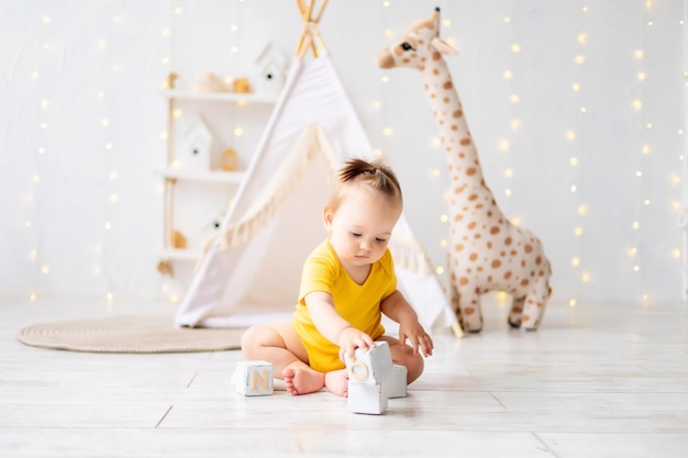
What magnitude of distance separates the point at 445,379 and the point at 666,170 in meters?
2.36

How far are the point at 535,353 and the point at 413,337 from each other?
2.31 feet

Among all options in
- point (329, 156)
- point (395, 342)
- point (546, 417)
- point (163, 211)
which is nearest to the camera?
point (546, 417)

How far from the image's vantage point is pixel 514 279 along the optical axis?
2.59m

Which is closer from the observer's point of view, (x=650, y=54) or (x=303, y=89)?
(x=303, y=89)

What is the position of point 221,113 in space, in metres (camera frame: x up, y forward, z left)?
(0.53, 3.49, 0.56)

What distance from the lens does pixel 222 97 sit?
333 centimetres

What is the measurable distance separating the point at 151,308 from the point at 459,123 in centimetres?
147

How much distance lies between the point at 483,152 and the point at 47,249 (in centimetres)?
205

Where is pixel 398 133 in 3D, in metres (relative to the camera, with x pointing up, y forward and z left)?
(0.44, 3.53, -0.25)

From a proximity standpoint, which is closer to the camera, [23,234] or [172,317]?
[172,317]

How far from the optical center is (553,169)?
11.7 feet

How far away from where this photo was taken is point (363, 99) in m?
3.52

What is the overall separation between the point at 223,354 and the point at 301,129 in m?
0.90

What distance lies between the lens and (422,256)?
2.47 meters

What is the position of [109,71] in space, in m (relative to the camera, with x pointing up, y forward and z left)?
(0.72, 3.49, 1.07)

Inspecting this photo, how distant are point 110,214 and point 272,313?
1207 millimetres

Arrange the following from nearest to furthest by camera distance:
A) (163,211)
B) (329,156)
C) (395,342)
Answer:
1. (395,342)
2. (329,156)
3. (163,211)

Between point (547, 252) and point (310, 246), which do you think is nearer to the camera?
point (310, 246)

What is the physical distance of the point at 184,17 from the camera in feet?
11.5

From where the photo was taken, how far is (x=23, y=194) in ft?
11.4

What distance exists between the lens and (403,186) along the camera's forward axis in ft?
11.6

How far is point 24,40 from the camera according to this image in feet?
11.4
